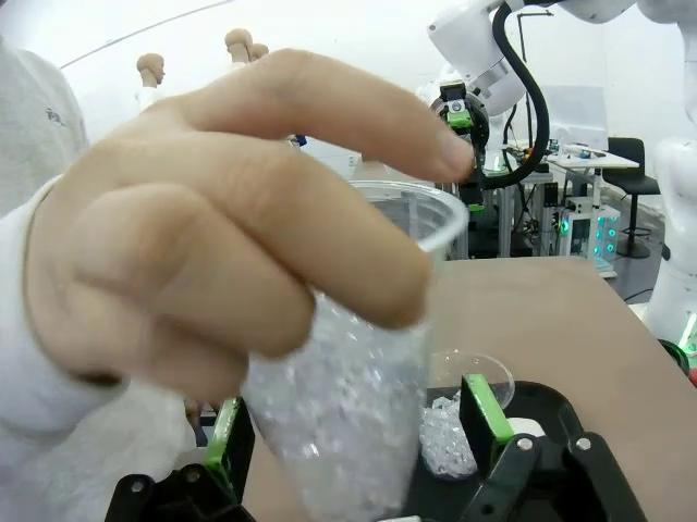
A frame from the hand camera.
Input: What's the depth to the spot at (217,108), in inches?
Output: Relative to the camera, the spot at (217,108) sits at a depth of 3.7 in.
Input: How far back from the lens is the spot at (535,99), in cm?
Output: In this image, the depth of the spot at (535,99) is roughly 46.6 cm.
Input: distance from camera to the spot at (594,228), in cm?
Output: Along the camera's viewing axis, the spot at (594,228) is 228.9 cm out.
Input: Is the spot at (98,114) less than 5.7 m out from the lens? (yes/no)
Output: Yes
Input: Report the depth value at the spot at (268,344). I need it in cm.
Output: The range from the camera to the spot at (268,344) is 8.4 cm.
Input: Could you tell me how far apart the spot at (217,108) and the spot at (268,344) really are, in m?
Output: Measured in 3D, the distance from the spot at (217,108) to the spot at (268,344) is 0.063 m.
